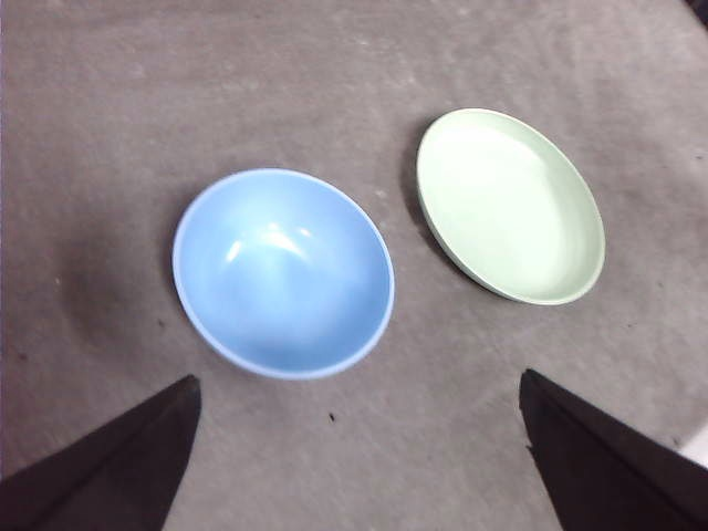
How wide must the gripper open to fit around the blue bowl?
Answer: approx. 13.8 centimeters
What's the spatial distance between the green plate at (510, 207) and the blue bowl at (283, 270)?
Answer: approx. 24.3 centimeters
Which is closest to the camera between the green plate and the blue bowl?
Answer: the blue bowl
